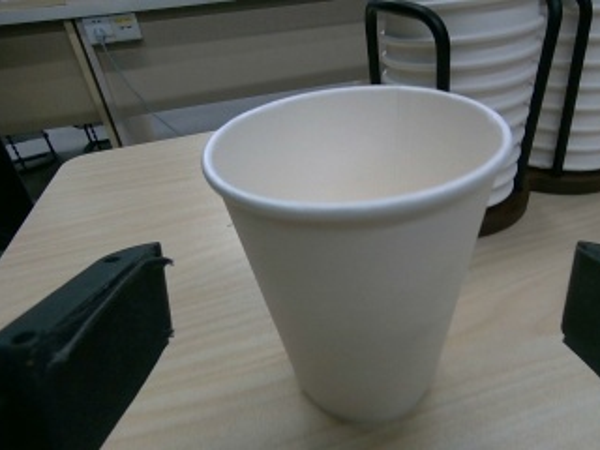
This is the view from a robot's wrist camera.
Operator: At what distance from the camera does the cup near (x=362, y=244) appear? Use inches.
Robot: 3.7 inches
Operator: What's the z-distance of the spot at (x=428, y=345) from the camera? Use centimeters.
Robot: 13.2 centimeters
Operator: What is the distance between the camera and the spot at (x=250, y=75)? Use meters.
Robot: 1.506 meters
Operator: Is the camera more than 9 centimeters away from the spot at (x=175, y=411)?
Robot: yes
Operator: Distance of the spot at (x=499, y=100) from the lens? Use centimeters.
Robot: 20.4 centimeters
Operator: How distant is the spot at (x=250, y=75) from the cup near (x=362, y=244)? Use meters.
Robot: 1.528 meters
